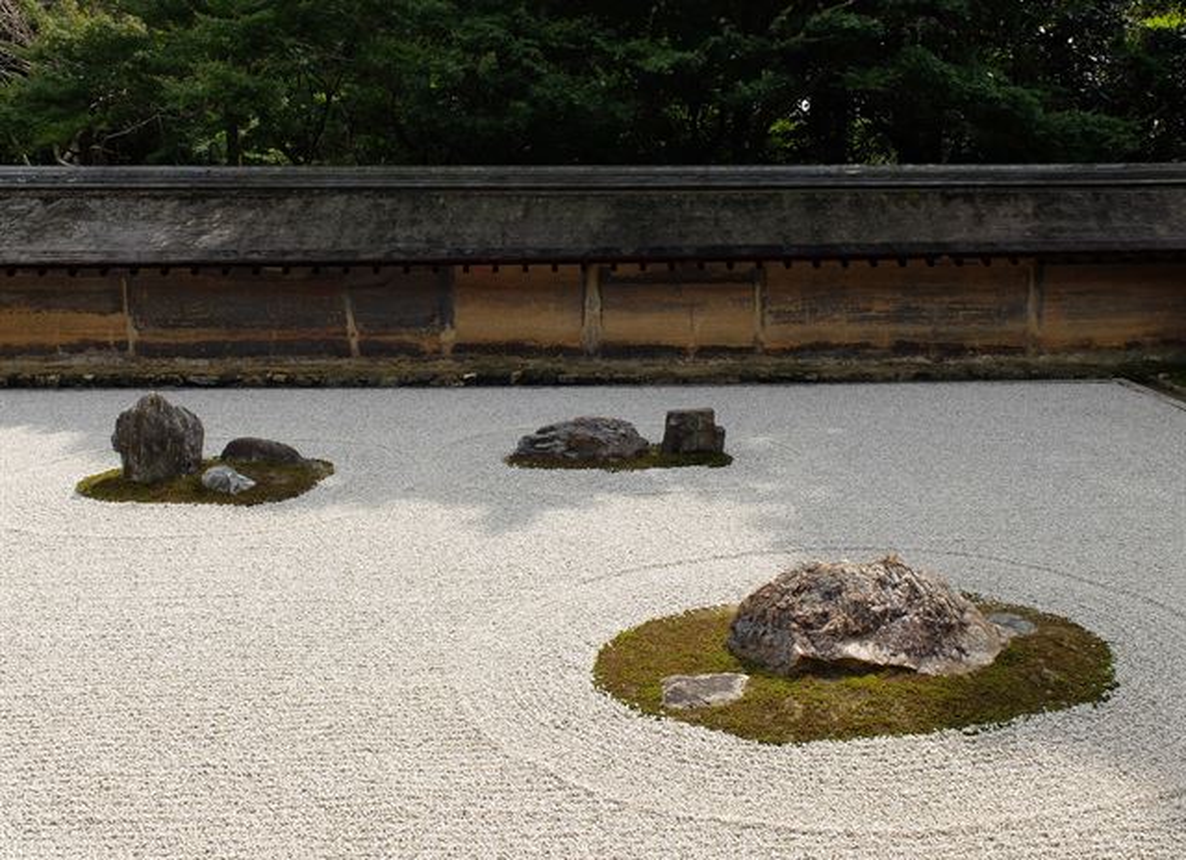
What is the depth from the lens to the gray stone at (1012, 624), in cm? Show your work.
Opposite edges: (990, 614), (1030, 634)
True span across the line of sight ≈ 30.4 cm
Span in the image = √((1030 - 990)² + (634 - 614)²) = 45 px
Focal length ≈ 1090 px
Depth = focal length × true span / span in the image = 1090 × 30.4 / 45 = 736.4 cm
